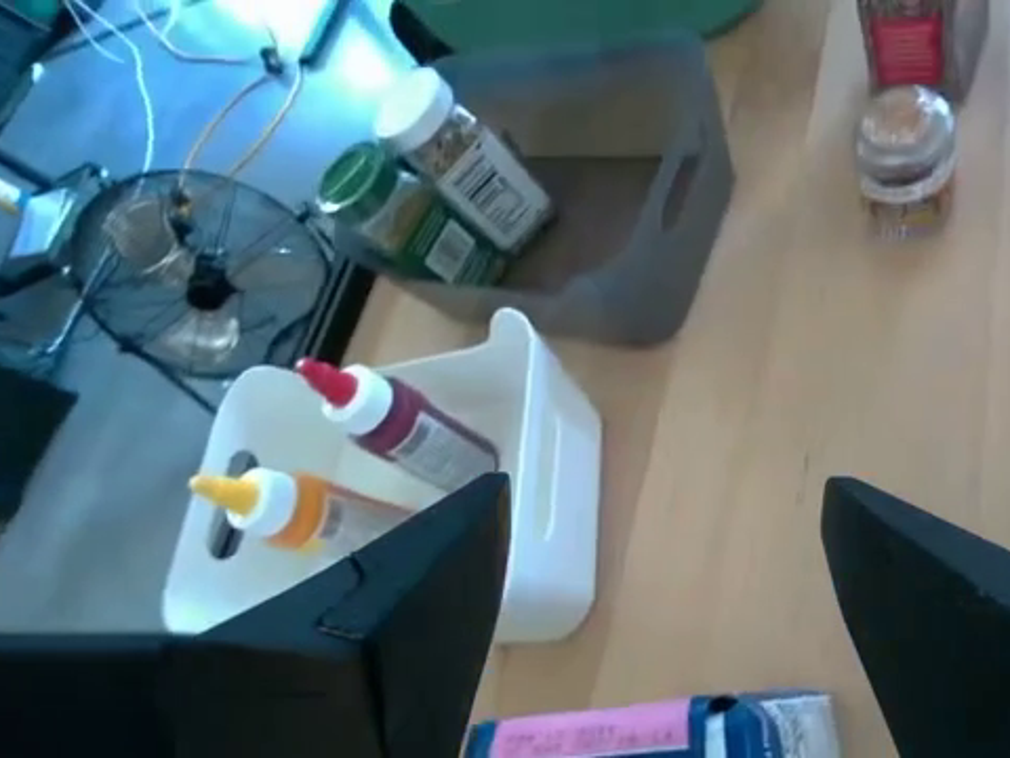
The physical width of the white cap seen at (x=415, y=97) comes out to 43 millimetres.
